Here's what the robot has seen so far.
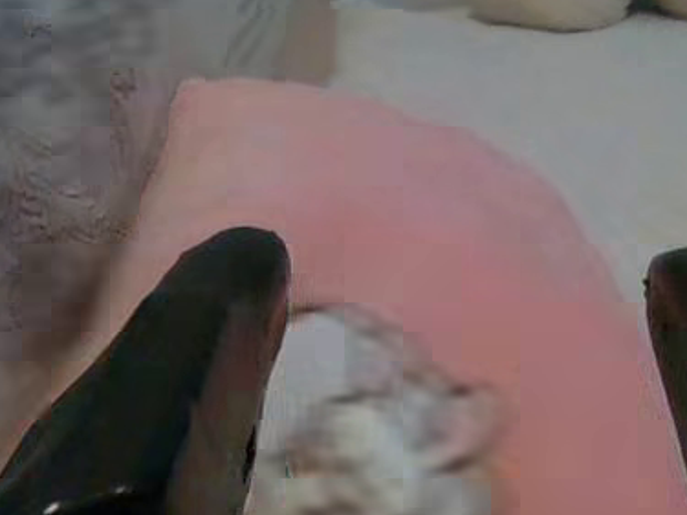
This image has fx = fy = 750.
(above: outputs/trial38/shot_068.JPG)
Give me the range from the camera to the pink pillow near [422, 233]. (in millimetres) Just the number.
287
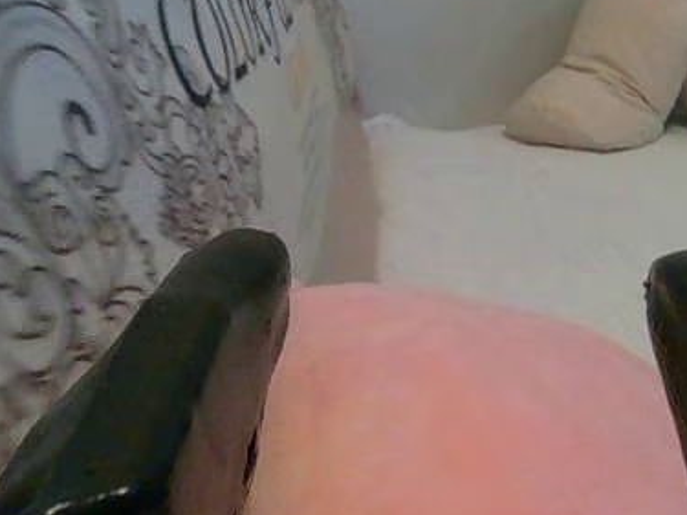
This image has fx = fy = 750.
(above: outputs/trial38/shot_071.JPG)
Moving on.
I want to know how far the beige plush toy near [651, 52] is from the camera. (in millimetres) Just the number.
1118
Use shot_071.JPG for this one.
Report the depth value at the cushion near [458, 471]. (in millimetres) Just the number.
256
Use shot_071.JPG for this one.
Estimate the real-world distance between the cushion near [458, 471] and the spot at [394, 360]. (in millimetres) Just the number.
84
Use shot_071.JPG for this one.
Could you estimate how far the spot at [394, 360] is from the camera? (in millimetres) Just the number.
334
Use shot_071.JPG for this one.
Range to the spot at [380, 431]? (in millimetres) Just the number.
284
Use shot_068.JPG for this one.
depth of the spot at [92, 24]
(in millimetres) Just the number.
358
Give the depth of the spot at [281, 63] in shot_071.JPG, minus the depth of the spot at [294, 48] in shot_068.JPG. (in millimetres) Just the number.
-306
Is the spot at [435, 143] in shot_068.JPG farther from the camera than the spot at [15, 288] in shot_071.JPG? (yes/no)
yes
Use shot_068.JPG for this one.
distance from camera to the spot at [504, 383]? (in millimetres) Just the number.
231
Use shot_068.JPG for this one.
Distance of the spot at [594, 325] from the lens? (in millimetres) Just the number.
284
